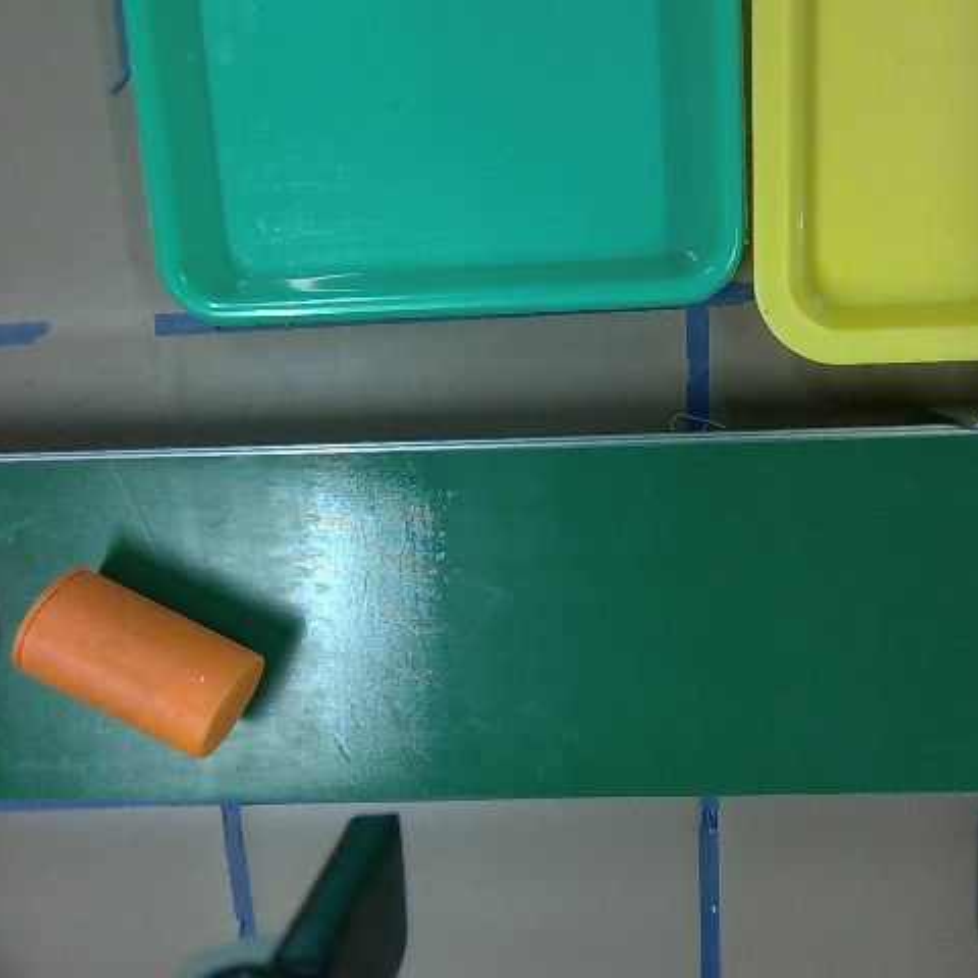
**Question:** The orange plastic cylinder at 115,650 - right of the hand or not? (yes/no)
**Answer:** No.

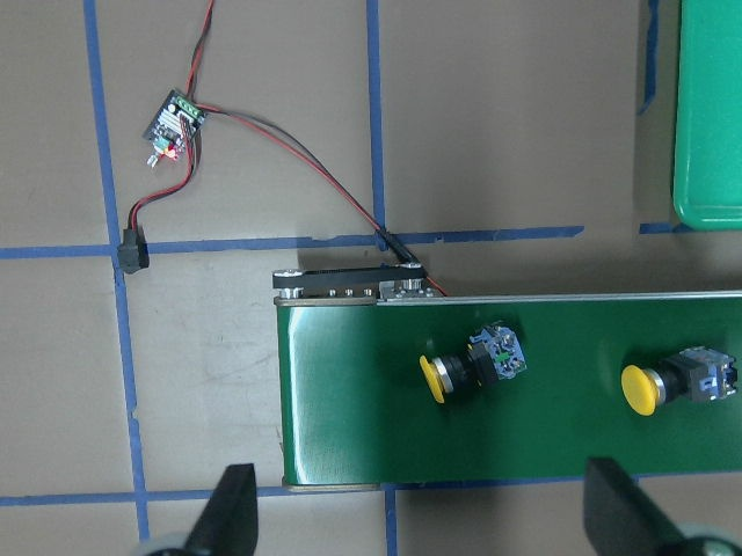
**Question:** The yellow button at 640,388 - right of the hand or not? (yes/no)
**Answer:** Yes.

